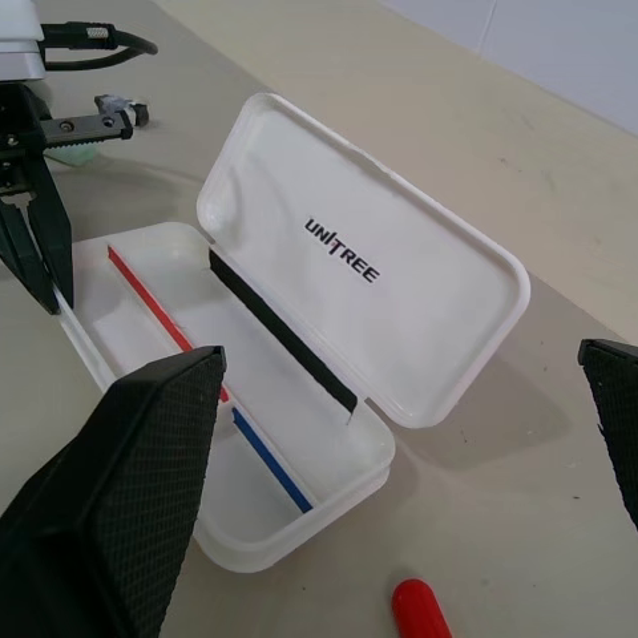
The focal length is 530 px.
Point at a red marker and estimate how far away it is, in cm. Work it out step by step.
Position in the image: (418, 614)
Endpoints: (395, 618), (438, 606)
Apparent size = sqrt((438 - 395)^2 + (618 - 606)^2) = 45 px
True size ≈ 1.7 cm
Distance = focal length * true size / apparent size = 530 * 1.7 / 45 = 20.0 cm
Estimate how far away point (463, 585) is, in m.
0.21
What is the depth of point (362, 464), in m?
0.24
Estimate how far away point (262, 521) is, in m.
0.21
